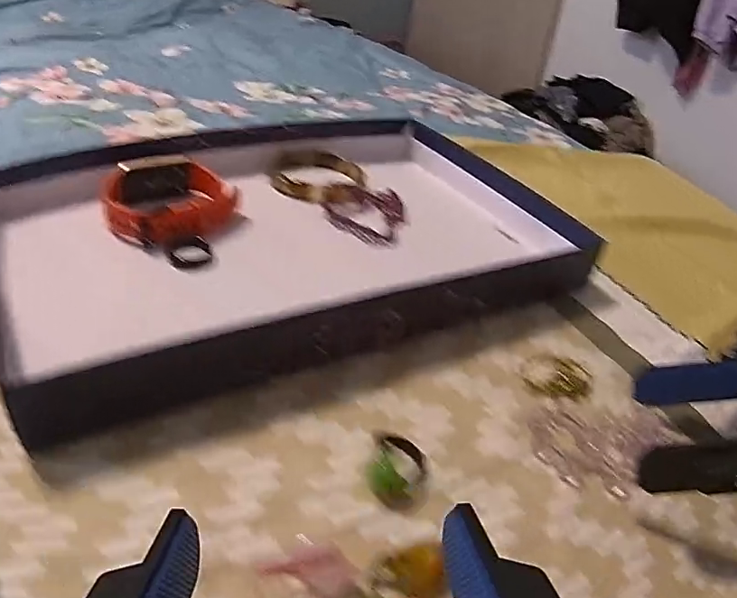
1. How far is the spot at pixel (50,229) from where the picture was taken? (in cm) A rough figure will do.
Approximately 26 cm.
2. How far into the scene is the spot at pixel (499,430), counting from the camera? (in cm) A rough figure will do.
Approximately 21 cm.
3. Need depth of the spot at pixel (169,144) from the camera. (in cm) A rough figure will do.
Approximately 32 cm.
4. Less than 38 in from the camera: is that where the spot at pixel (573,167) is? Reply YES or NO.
YES.
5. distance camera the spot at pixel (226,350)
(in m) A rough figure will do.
Approximately 0.18 m.
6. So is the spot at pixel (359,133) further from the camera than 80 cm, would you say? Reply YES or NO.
NO.
